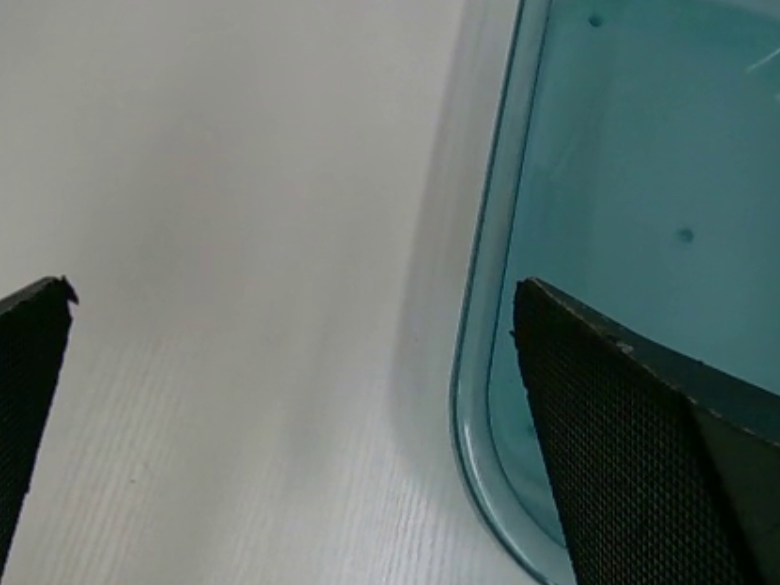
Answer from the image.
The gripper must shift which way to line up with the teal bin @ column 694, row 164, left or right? right
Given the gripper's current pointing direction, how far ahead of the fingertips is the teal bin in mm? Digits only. 193
